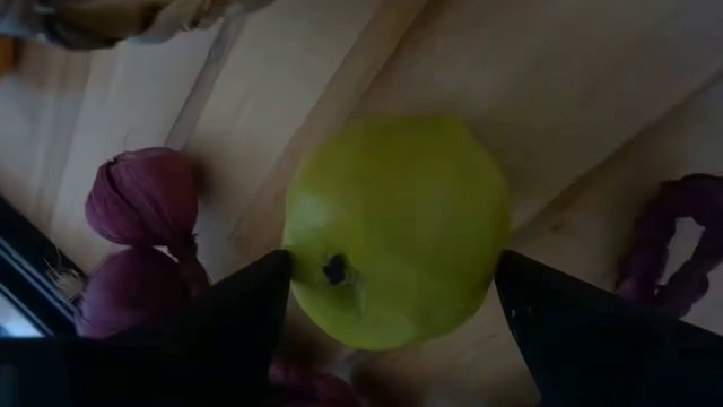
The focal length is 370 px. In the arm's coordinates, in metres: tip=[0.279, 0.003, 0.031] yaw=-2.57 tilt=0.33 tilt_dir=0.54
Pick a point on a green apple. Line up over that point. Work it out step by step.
Green apple: pixel (398, 230)
Where the gripper would land: (397, 270)
Error right in the picture ~ 0.003 m
Error up in the picture ~ 0.019 m
Picture right, in the arm's axes = (cos(yaw), sin(yaw)) = (cos(-2.57), sin(-2.57)) = (-0.841, -0.541)
Picture up, in the arm's axes = (-sin(yaw), cos(yaw)) = (0.541, -0.841)
Move = error right * picture right + error up * picture up = 0.003 * (-0.841, -0.541) + 0.019 * (0.541, -0.841) = (0.008, -0.018) m
New position = tip + move = (0.279, 0.003) + (0.008, -0.018) = (0.287, -0.015) m
Length of the move = sqrt(0.008**2 + (-0.018)**2) = 0.01970 m
Lined up already (within 0.02 m)? 0.01970 < 0.02, so yes
